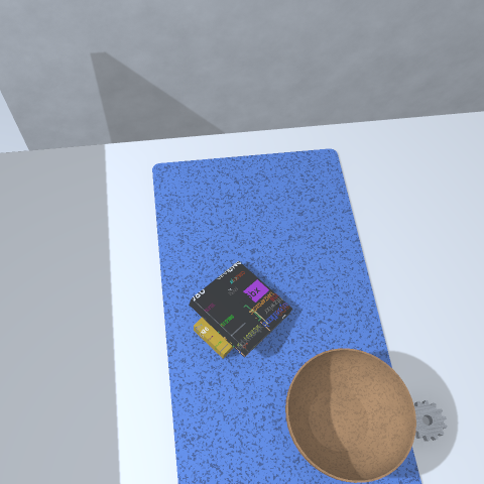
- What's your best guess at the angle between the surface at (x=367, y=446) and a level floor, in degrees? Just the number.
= 40
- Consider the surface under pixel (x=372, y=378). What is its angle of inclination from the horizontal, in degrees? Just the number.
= 57
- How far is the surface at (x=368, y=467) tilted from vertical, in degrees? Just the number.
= 33
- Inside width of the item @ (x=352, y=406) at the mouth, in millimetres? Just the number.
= 146
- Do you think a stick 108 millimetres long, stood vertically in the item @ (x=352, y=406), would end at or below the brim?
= No
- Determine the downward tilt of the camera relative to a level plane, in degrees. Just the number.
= 64
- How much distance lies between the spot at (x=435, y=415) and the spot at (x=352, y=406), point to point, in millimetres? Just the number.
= 103
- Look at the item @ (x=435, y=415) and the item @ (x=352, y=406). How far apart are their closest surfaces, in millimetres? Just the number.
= 32
